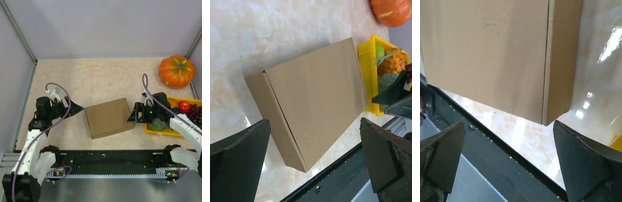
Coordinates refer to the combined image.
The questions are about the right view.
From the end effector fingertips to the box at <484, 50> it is 92 mm.
